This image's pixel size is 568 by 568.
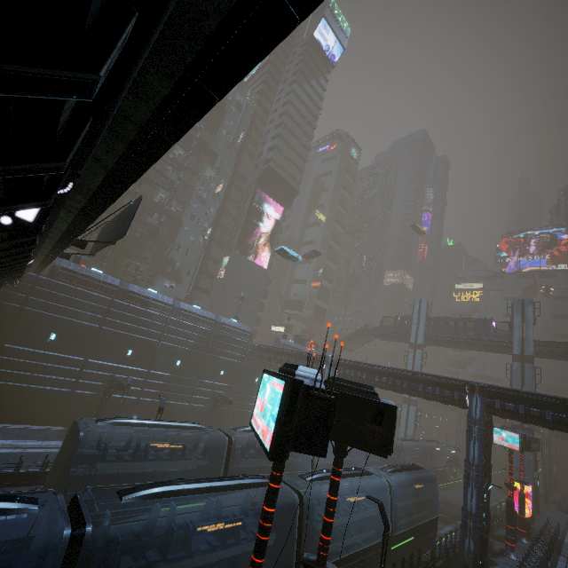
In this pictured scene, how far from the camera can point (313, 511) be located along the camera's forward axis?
500 inches

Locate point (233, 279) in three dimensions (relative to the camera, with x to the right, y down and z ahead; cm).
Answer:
(-908, -88, 5144)

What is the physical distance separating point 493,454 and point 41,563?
10533 cm

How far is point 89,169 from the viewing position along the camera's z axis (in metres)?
5.42

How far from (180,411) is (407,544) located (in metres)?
24.8

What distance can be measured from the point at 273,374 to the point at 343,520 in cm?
1190

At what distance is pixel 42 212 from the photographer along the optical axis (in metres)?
5.39

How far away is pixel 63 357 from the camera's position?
25.5 metres

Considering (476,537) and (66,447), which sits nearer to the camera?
(66,447)

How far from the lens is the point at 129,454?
49.2ft

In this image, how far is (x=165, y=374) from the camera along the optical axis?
31594 mm

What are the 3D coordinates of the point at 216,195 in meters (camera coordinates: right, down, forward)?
(-12.27, -15.95, 51.31)

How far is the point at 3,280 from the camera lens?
531 inches

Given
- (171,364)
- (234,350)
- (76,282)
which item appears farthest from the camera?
(234,350)

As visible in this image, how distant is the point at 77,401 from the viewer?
86.0 ft

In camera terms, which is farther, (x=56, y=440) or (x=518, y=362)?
(x=518, y=362)

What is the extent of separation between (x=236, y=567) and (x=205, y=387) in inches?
980

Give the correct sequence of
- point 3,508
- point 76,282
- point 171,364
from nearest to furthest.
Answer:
point 3,508 → point 76,282 → point 171,364

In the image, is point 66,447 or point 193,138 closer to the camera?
point 66,447

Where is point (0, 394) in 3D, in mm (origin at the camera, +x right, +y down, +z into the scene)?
(-22761, 8869, 22797)

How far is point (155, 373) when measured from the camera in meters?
30.9

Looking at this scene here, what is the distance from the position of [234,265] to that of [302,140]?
105 feet

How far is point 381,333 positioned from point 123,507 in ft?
162
